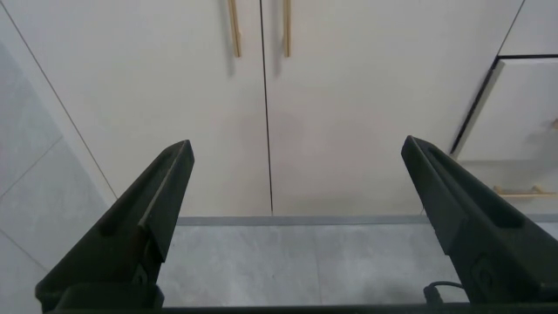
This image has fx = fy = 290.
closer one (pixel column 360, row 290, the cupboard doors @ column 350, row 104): The cupboard doors @ column 350, row 104
